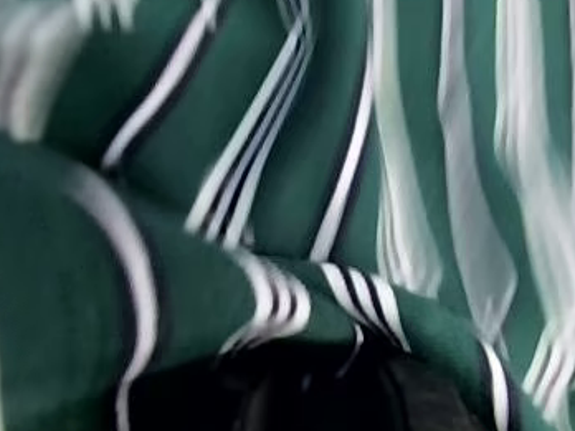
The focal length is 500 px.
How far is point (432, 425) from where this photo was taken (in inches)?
2.44

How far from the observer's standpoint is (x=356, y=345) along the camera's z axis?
0.082 m

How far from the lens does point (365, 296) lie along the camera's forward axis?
0.083 metres

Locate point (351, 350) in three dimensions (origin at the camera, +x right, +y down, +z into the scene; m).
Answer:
(0.011, 0.023, 0.083)

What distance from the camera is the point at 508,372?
9.0cm

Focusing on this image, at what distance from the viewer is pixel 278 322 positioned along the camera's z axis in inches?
3.07

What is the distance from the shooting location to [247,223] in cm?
9.5

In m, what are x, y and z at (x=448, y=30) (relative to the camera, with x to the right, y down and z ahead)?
(0.039, -0.044, 0.126)

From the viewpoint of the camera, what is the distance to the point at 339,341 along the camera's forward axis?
0.082 m

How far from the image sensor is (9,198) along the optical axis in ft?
0.273

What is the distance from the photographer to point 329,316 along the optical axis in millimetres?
81
